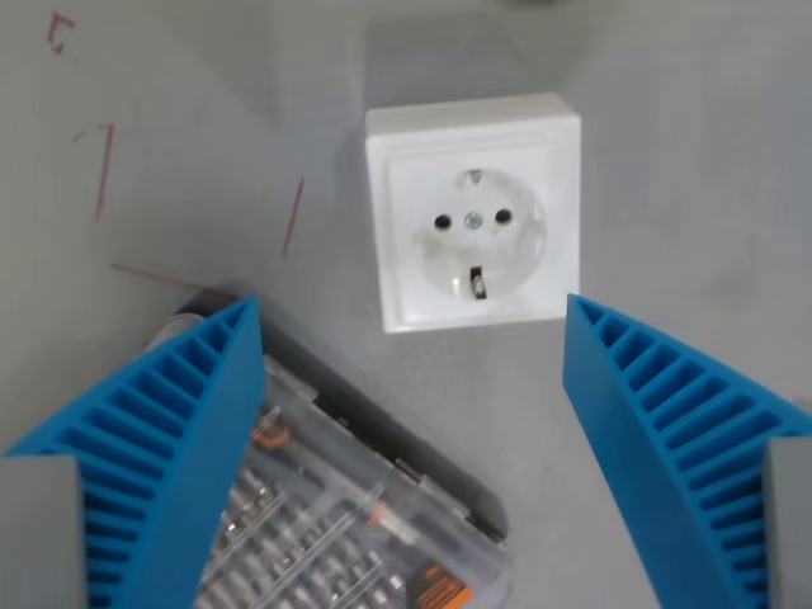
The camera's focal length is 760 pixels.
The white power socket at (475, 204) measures 59 mm across.
